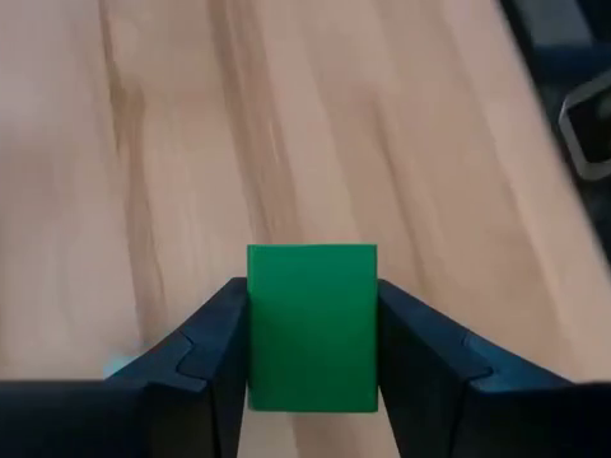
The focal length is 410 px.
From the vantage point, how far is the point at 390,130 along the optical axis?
0.20 m

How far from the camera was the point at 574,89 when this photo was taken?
23.2cm

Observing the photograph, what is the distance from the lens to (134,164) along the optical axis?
15.5 centimetres

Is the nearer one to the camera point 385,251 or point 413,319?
point 413,319

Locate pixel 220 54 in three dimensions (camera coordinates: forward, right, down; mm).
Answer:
(184, -39, -79)

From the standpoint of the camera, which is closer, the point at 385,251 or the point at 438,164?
the point at 385,251

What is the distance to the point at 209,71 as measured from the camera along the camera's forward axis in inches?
7.06

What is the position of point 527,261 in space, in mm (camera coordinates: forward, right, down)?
(208, 107, 16)

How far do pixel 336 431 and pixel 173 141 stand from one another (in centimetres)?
12.8

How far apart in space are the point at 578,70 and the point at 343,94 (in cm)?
15.3

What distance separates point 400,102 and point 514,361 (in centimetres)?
16.8

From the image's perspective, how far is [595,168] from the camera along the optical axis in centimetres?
22.5

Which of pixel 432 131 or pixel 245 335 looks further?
pixel 432 131

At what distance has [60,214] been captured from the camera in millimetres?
140

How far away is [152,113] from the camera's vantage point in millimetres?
164

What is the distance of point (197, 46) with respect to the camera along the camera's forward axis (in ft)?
0.59

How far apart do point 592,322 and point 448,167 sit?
102 mm
